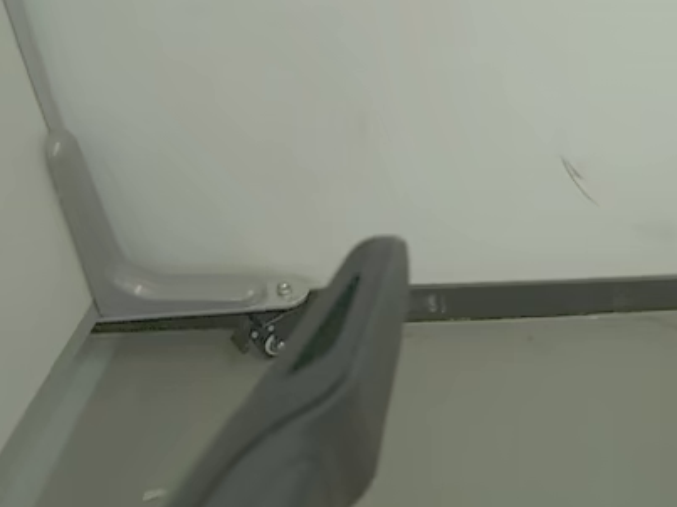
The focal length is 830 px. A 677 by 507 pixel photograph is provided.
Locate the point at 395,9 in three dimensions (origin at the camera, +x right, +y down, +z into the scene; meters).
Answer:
(0.049, -0.226, 0.772)

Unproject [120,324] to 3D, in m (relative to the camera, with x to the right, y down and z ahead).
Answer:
(-0.225, 0.074, 1.017)

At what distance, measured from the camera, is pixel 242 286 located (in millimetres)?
941

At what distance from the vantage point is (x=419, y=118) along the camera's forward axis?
2.733 feet

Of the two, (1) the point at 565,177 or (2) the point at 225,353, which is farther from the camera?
(2) the point at 225,353

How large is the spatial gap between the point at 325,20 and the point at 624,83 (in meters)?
0.29

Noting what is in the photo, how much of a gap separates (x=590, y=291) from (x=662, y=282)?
0.272ft

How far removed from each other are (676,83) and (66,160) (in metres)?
0.59

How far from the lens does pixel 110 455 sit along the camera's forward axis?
34.81 inches

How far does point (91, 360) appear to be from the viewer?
984mm

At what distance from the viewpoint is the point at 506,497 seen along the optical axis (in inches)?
29.59

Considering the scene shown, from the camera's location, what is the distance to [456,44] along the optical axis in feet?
2.56

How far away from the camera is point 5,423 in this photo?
0.81 meters

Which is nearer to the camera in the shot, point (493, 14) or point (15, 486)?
point (493, 14)

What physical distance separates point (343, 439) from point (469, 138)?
2.526 feet

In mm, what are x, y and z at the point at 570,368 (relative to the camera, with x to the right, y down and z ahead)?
(237, 124, 858)

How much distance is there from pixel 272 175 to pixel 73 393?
28.7 cm

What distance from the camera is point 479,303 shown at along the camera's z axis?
94.2 centimetres

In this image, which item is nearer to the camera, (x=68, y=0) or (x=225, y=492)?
(x=225, y=492)

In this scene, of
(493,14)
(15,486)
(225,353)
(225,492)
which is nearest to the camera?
(225,492)

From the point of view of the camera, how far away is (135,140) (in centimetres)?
90.2

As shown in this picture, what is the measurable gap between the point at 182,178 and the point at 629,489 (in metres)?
0.54

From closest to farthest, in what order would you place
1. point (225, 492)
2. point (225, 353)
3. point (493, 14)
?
point (225, 492) → point (493, 14) → point (225, 353)
